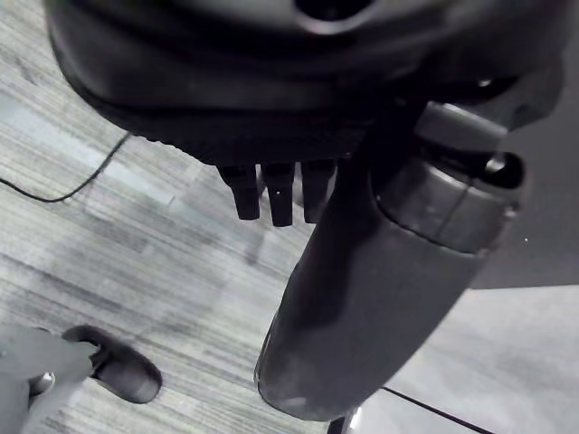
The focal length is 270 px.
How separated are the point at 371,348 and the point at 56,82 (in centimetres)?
82.3

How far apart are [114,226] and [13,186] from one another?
0.191m

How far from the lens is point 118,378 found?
515 millimetres

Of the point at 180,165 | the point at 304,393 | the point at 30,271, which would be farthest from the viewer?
the point at 180,165

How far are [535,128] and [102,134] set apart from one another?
0.746 metres

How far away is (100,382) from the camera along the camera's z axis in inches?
20.01

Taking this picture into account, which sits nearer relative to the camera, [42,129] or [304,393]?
[304,393]

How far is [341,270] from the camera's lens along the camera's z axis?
7.0cm

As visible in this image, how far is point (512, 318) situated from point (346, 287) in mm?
470

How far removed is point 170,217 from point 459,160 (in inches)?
25.71

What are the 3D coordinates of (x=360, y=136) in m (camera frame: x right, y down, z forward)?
(0.015, -0.024, 0.071)

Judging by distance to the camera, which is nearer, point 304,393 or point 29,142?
point 304,393

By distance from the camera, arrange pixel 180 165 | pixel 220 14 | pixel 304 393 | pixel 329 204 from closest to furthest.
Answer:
pixel 220 14 < pixel 329 204 < pixel 304 393 < pixel 180 165

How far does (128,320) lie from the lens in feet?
1.803

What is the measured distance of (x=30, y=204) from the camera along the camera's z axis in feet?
1.723

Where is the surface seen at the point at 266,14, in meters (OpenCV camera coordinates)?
(-0.006, -0.035, 0.044)

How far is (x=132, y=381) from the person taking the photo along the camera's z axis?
524 mm

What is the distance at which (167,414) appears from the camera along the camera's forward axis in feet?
1.779

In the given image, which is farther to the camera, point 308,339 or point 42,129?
point 42,129

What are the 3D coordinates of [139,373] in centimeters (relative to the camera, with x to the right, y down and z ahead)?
(-31.7, 28.3, 53.1)

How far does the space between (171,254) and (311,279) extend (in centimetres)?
60.1

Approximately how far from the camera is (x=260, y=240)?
0.686 m

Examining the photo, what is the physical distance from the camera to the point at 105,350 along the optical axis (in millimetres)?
518
